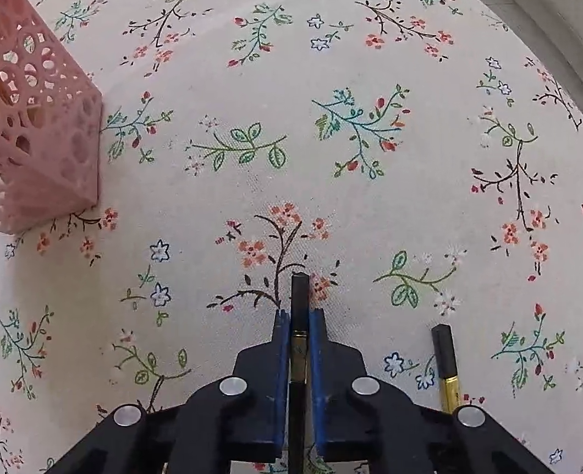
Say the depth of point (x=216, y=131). roughly 0.15 m
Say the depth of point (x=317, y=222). roughly 0.14 m
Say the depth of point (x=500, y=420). roughly 0.11 m
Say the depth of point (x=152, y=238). roughly 0.14 m
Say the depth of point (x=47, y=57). roughly 0.10 m
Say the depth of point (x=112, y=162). roughly 0.15 m
